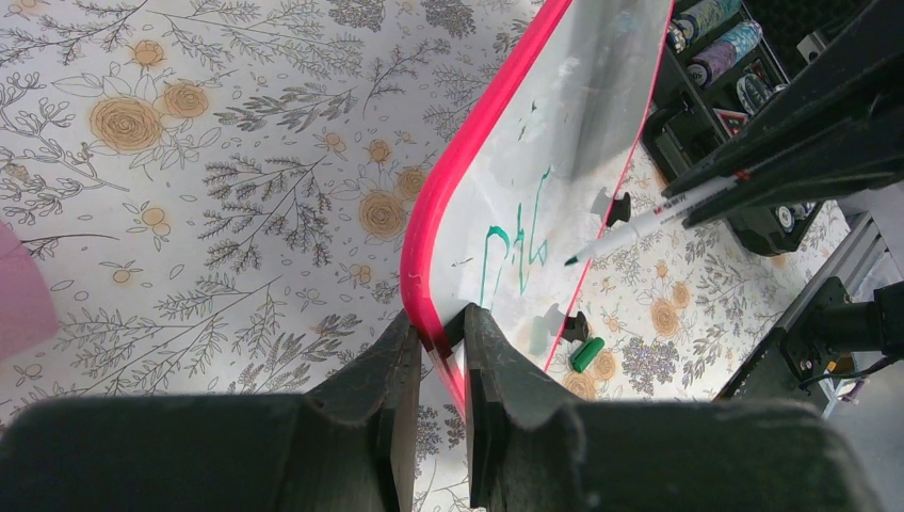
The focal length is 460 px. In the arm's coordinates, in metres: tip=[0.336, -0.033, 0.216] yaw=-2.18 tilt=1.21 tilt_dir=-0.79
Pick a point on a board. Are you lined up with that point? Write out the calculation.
Board: at (506, 213)
Spot straight below the gripper: (326, 361)
Error right in the image ~ 0.015 m
Error up in the image ~ 0.034 m
Image right, in the arm's axes = (cos(yaw), sin(yaw)) = (cos(-2.18), sin(-2.18)) = (-0.572, -0.820)
Image up, in the arm's axes = (-sin(yaw), cos(yaw)) = (0.820, -0.572)
Move = error right * image right + error up * image up = 0.015 * (-0.572, -0.820) + 0.034 * (0.820, -0.572) = (0.019, -0.032) m
Goal = tip + move = (0.336, -0.033) + (0.019, -0.032) = (0.355, -0.065) m
Distance to move = sqrt(0.019**2 + (-0.032)**2) = 0.037 m
Lined up (within 0.02 m)? 0.037 >= 0.02, so no
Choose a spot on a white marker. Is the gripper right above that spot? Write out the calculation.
White marker: at (673, 210)
Spot straight below the gripper: (326, 361)
Error right in the image ~ 0.107 m
Error up in the image ~ 0.055 m
Image right, in the arm's axes = (cos(yaw), sin(yaw)) = (cos(-2.18), sin(-2.18)) = (-0.572, -0.820)
Image up, in the arm's axes = (-sin(yaw), cos(yaw)) = (0.820, -0.572)
Move = error right * image right + error up * image up = 0.107 * (-0.572, -0.820) + 0.055 * (0.820, -0.572) = (-0.016, -0.119) m
Goal = tip + move = (0.336, -0.033) + (-0.016, -0.119) = (0.320, -0.152) m
Distance to move = sqrt((-0.016)**2 + (-0.119)**2) = 0.120 m
Lined up (within 0.02 m)? 0.120 >= 0.02, so no
